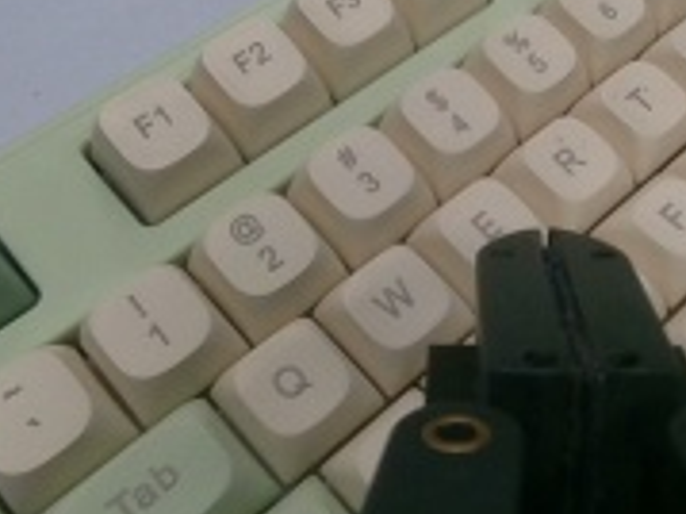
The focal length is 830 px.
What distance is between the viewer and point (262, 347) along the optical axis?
12.1cm

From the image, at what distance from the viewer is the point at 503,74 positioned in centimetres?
13.9

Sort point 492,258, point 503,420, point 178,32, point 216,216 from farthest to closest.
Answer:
point 178,32 → point 216,216 → point 492,258 → point 503,420

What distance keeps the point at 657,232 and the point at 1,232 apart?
102mm

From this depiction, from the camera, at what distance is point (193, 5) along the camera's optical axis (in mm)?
200

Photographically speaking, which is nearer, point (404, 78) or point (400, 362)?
point (400, 362)

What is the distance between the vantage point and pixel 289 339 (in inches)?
4.76

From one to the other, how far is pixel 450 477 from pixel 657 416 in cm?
2.2

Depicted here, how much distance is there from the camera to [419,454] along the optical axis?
6.8cm

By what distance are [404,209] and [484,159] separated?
0.017 metres

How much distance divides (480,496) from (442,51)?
0.104 m

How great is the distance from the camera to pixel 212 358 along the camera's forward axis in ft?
0.398

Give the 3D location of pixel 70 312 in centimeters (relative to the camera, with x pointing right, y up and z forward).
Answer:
(-4.0, -0.8, 12.9)

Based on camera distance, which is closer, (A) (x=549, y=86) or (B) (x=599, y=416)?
(B) (x=599, y=416)

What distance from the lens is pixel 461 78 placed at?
0.454ft

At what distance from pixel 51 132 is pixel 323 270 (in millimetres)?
53

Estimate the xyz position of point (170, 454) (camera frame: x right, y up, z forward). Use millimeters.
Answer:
(-22, -26, 114)

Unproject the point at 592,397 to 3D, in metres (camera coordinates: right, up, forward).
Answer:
(0.023, -0.013, 0.073)

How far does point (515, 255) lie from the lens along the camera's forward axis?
0.095m

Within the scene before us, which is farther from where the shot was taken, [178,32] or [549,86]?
[178,32]

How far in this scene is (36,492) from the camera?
0.371 ft

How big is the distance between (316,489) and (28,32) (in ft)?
0.448

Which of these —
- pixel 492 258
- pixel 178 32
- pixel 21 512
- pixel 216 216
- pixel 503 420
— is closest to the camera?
pixel 503 420
